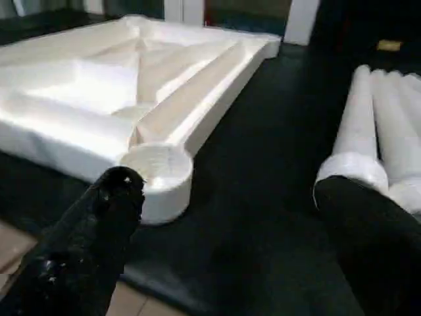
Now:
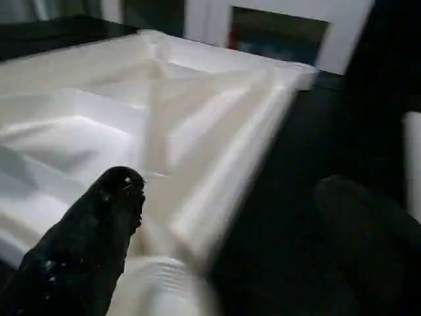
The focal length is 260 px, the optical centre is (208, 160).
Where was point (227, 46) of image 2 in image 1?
[204, 26]
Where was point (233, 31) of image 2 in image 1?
[207, 12]
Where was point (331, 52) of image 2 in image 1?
[296, 24]
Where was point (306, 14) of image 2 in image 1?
out of view
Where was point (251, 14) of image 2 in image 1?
out of view
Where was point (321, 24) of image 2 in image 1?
out of view
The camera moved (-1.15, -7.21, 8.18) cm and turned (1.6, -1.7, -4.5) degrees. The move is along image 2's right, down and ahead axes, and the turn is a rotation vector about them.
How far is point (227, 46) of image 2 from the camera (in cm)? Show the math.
Match in image 1: (204, 26)
Lens distortion: small
Corrected for the turn = (204, 26) rotated by (-1.6, 1.7, 4.5) degrees = (222, 35)
Disparity in y = 35 - 46 = -11 px
Pixels from centre = 35 - 160 = -125 px
Depth = (focal length * move down - pixels from centre * move ahead) / disparity = (260 * (-7.21) - (-125) * 8.18) / (-11) = (-1874.6 - (-1022.5)) / (-11) = -852.1 / (-11) = 77.5 cm
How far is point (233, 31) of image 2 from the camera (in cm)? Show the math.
Match in image 1: (207, 12)
Lens distortion: small
Corrected for the turn = (207, 12) rotated by (-1.6, 1.7, 4.5) degrees = (226, 22)
Disparity in y = 22 - 31 = -9 px, too small to triangulate
Depth ~ 73.7 cm
